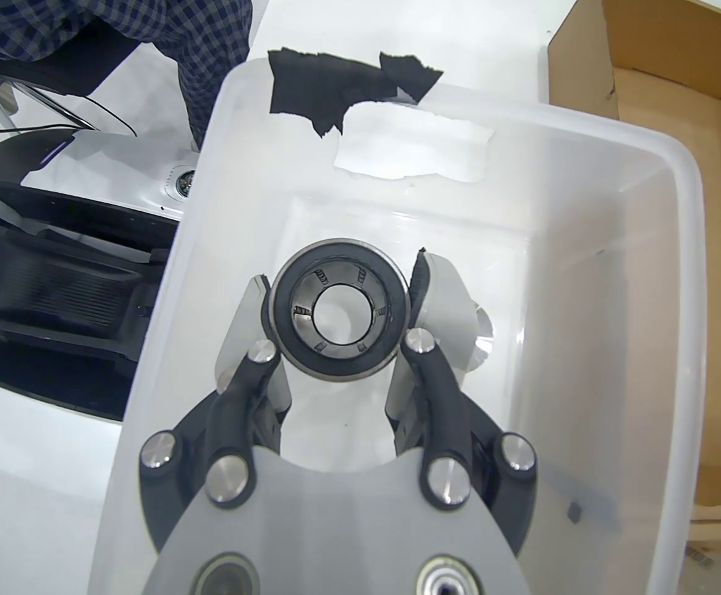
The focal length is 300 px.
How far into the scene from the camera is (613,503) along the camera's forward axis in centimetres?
11.7

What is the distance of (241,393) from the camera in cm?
7.7

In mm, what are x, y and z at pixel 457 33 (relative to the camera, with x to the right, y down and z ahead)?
(81, -221, 224)

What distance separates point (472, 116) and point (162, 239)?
54.4 cm

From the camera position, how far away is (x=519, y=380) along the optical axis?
0.626 feet

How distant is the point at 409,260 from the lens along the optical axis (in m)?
0.20

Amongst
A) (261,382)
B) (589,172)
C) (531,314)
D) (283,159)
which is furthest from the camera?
(531,314)

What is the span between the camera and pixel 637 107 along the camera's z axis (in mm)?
216

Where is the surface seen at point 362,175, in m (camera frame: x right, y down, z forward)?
(0.000, -0.072, 0.171)

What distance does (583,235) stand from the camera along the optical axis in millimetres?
157

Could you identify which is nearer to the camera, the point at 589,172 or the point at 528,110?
the point at 528,110

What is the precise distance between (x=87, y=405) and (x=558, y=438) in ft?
1.89

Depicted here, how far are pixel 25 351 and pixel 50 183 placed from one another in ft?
0.98

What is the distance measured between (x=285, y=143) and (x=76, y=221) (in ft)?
1.91

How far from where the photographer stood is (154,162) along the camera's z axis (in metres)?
0.43

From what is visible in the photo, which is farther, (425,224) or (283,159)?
(425,224)

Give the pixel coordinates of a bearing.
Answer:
(337,361)

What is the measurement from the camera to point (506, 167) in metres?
0.14
